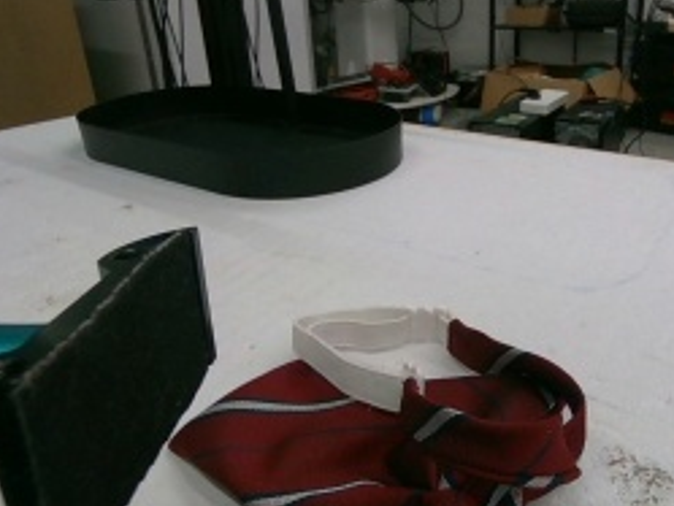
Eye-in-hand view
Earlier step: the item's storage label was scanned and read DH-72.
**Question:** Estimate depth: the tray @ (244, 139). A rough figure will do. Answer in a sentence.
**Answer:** Measured from the camera, the tray @ (244, 139) is 52 cm away.

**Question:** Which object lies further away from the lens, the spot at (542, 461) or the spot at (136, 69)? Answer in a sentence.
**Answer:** Between the spot at (542, 461) and the spot at (136, 69), the more distant from the lens is the spot at (136, 69).

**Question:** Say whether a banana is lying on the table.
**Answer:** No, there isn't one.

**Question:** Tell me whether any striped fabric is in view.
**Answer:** Yes, there is.

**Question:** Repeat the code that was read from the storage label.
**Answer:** DH-72

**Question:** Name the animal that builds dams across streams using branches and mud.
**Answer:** The beaver

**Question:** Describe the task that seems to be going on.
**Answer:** A gripper seems to be approaching a red striped necktie on a white table, perhaps to pick it up.

